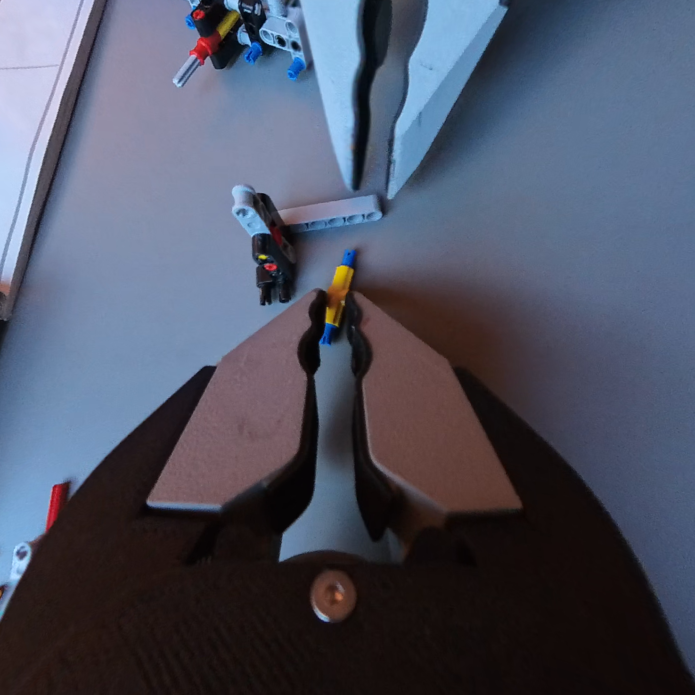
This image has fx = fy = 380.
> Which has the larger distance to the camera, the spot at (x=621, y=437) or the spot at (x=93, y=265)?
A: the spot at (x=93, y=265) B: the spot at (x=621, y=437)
A
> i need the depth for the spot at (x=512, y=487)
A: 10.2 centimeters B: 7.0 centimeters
B
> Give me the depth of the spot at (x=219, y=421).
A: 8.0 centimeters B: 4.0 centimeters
A
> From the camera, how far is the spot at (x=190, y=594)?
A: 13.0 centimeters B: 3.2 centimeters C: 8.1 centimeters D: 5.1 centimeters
D
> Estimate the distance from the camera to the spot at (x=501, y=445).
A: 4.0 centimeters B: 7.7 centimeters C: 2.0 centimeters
B
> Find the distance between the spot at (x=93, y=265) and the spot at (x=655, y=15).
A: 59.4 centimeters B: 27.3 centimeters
B
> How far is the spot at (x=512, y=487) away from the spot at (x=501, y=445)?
0.9 centimeters
